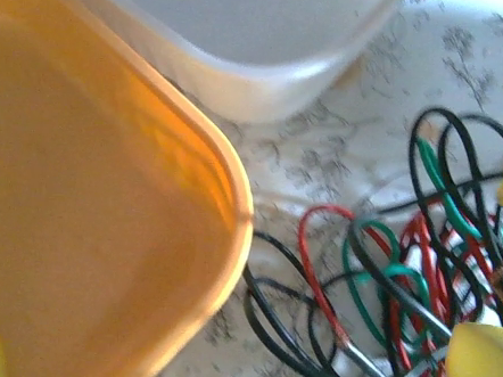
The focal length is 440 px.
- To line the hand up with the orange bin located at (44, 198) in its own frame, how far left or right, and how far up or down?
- Move the gripper 9.0 centimetres to the left and 3.2 centimetres down.
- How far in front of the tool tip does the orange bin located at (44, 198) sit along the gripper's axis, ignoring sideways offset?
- Still 13.2 centimetres.
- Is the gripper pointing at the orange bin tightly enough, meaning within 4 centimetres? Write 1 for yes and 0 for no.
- 0
